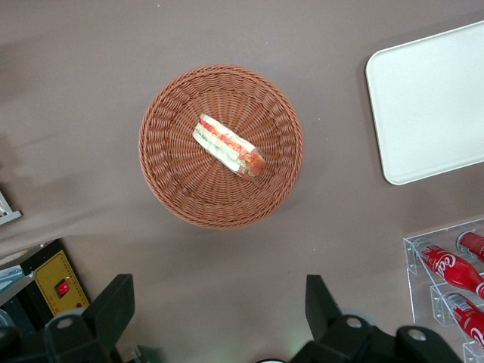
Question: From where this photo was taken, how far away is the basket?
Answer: The camera is 22.1 in from the basket.

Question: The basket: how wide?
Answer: About 11.4 in.

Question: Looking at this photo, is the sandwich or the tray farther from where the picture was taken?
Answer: I'd go with the tray.

